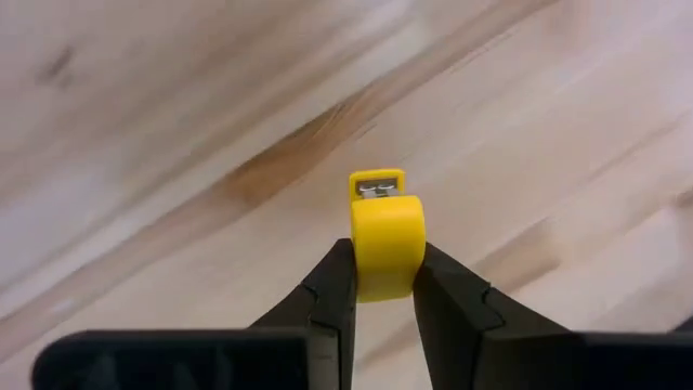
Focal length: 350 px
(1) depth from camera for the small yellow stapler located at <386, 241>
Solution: around 8.4 cm
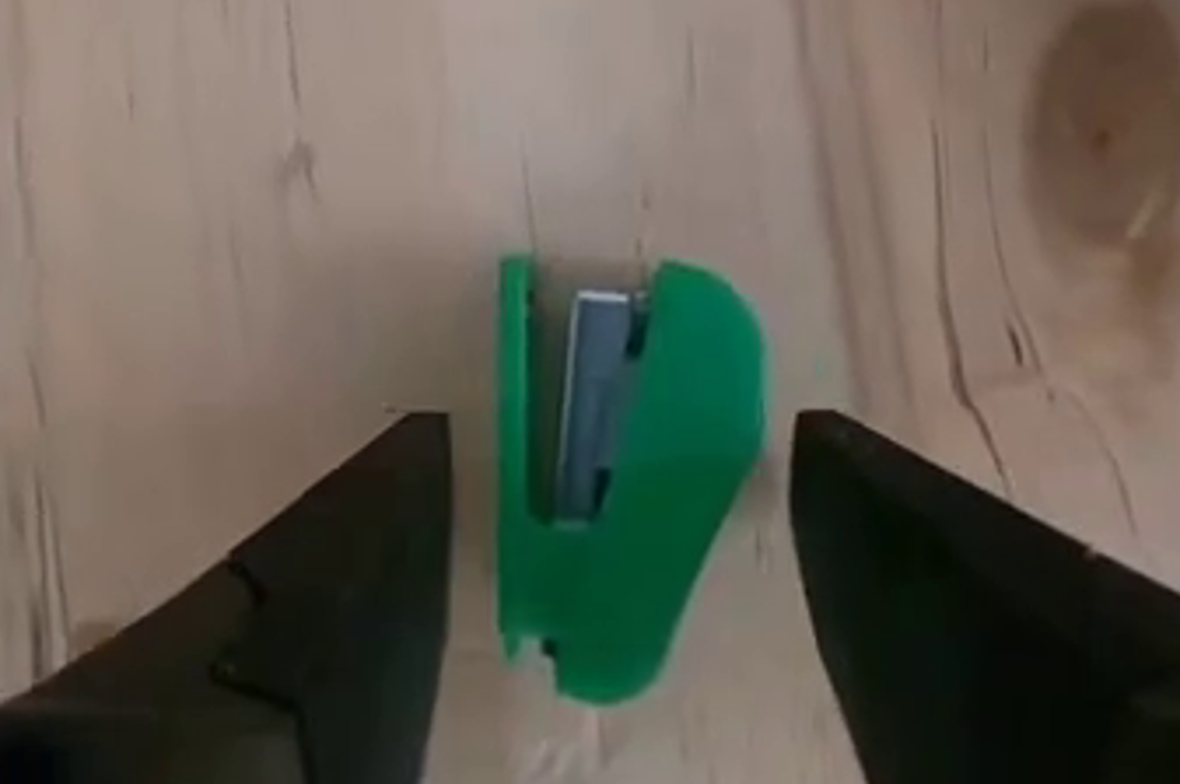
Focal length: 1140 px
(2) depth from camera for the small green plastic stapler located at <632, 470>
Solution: around 10.5 cm
